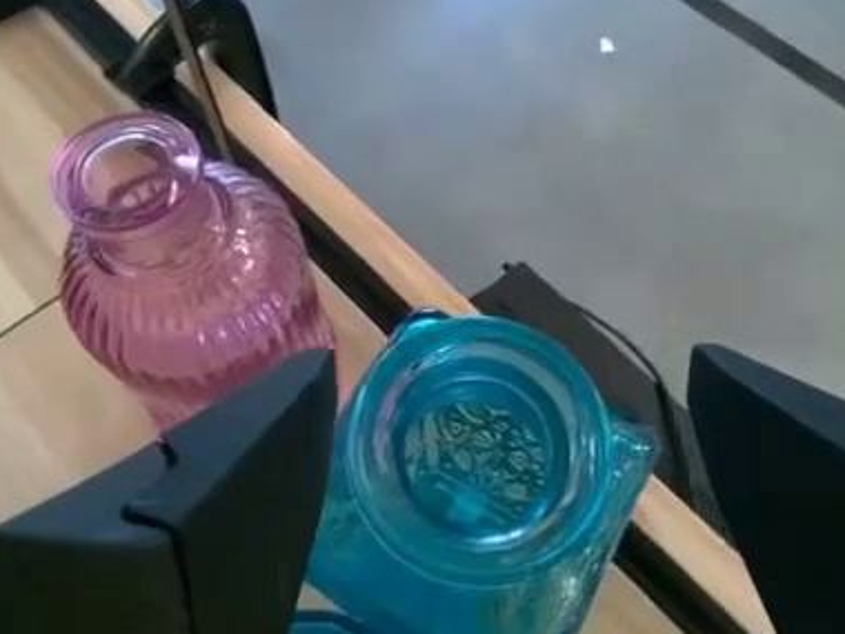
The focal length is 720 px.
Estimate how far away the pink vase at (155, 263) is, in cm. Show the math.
True size ~ 5.7 cm
Endpoints: (66, 308), (283, 200)
Size in pixels = sqrt((283 - 66)**2 + (308 - 200)**2) = 242 px
Distance = focal length * true size / size in pixels = 720 * 5.7 / 242 = 17.0 cm
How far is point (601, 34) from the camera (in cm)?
161.9
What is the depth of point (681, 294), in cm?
131.0
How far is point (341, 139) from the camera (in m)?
1.455
